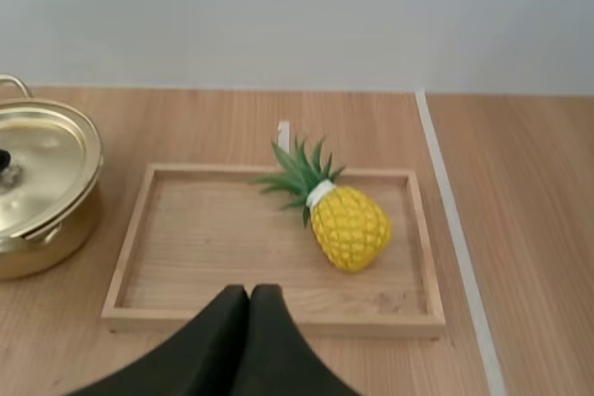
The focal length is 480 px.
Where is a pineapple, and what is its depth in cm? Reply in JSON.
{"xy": [349, 225], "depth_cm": 37.0}
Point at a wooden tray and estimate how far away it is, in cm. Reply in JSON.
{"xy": [205, 233], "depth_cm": 42.7}
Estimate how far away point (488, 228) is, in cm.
44.9
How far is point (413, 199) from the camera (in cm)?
44.0
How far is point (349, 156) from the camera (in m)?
0.51
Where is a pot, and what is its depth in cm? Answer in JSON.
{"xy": [5, 198], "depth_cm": 36.6}
